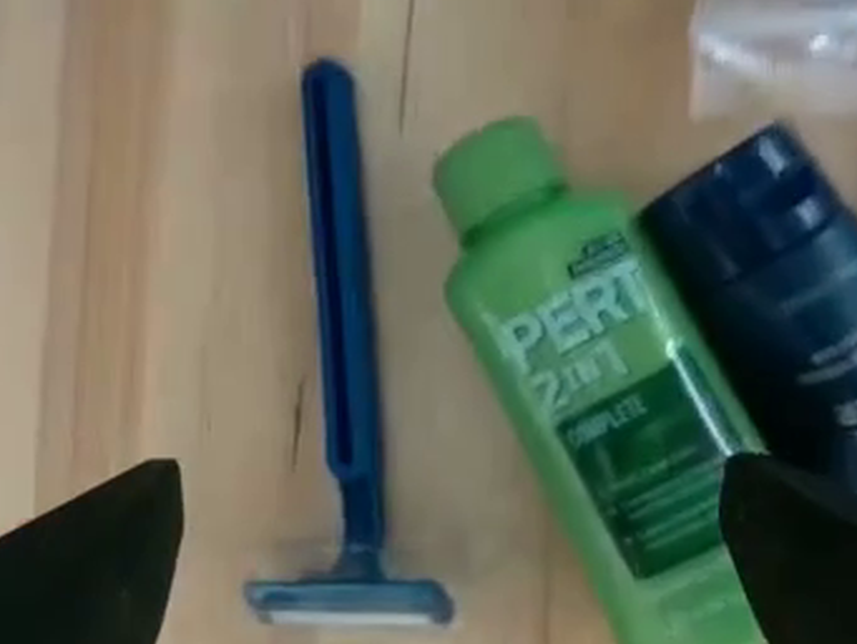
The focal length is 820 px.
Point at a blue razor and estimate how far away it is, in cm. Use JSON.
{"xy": [343, 597], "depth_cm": 14.9}
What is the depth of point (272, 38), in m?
0.18
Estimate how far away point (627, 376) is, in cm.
13.1
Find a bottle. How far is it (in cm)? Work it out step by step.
Position in the image: (629, 418)
Edge pixels: (521, 439), (704, 349)
Size in the image = sqrt((704 - 521)^2 + (439 - 349)^2) = 204 px
Real size ≈ 3.3 cm
Distance from the camera = focal length * real size / size in the image = 820 * 3.3 / 204 = 13.3 cm
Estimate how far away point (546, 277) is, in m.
0.14
